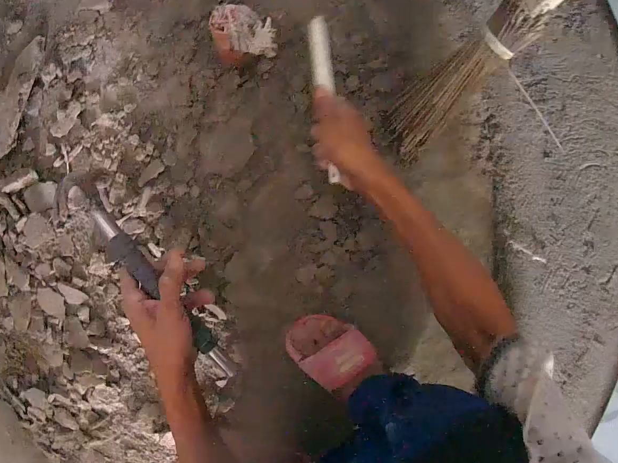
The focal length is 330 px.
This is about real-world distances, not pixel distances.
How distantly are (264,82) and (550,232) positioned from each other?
46.8 centimetres

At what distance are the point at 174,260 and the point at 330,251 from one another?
23.4 cm

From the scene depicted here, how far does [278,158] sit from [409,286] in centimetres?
28.6

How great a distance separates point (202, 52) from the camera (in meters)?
0.41

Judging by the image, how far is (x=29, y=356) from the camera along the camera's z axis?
39.5 centimetres

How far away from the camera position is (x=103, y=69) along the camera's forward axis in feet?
1.24

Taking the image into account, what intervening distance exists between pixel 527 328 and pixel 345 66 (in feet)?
1.69

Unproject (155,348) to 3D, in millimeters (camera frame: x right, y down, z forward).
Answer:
(-145, 111, 273)

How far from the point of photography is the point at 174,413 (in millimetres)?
276

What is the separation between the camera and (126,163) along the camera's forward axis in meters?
0.40

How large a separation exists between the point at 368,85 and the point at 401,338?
40.8 centimetres

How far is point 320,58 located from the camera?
0.39 m

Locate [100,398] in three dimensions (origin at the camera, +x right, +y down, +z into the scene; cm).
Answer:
(-35.2, 28.5, 42.3)

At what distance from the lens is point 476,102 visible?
49.3 centimetres

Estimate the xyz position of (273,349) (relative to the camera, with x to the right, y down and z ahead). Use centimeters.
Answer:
(-5.3, 18.4, 48.3)

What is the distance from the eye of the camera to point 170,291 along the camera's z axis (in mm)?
296

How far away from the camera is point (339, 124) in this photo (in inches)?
14.69
